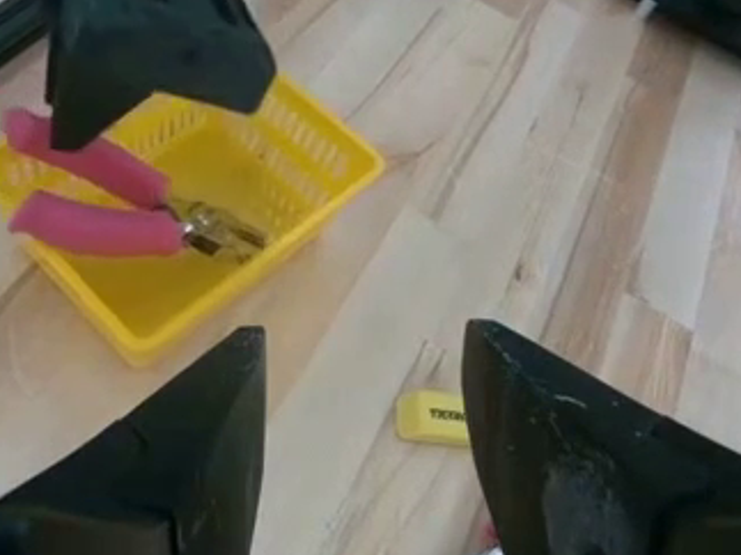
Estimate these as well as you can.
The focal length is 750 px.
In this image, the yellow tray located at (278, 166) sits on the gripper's left.
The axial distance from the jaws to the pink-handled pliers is 0.207 meters.
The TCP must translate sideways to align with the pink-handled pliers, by 0.070 meters left.
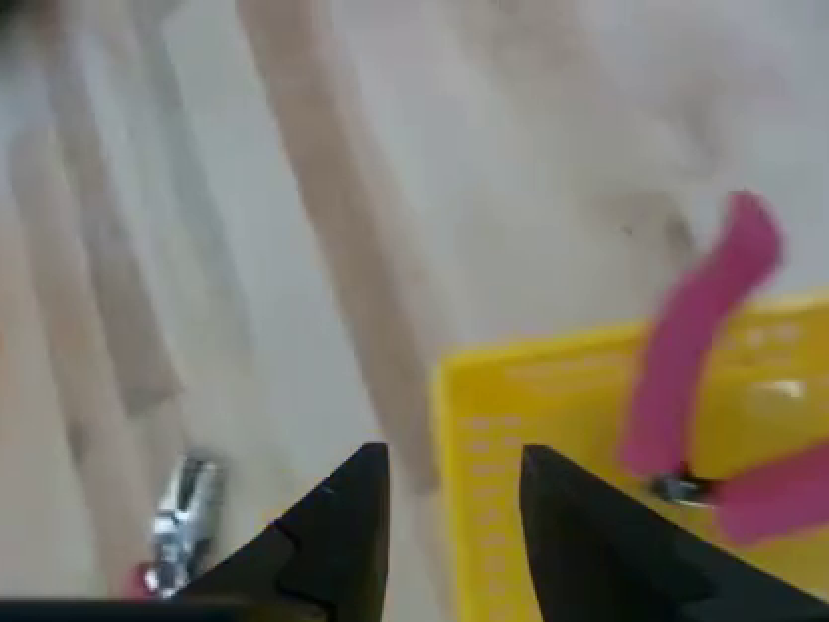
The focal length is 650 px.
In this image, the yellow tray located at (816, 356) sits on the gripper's right.
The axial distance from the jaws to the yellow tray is 0.075 meters.
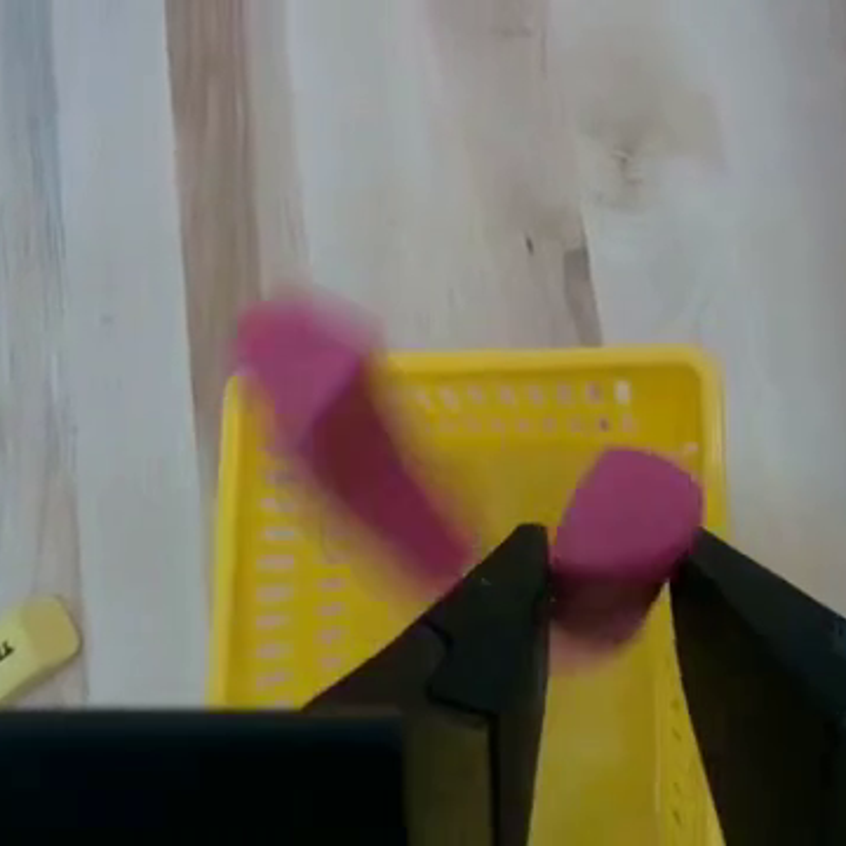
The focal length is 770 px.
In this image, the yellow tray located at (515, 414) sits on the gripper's left.
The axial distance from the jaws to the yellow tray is 0.097 meters.
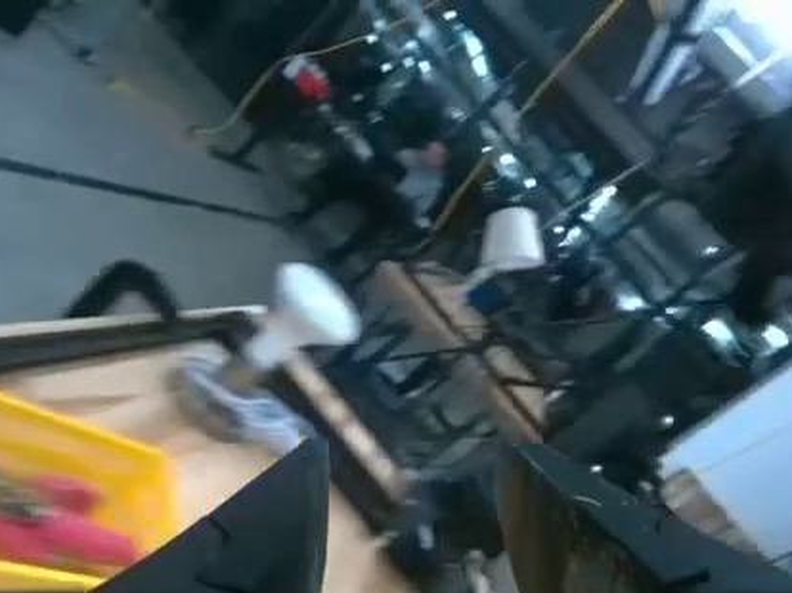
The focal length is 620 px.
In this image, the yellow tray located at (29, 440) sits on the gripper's left.
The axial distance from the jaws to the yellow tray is 0.248 meters.
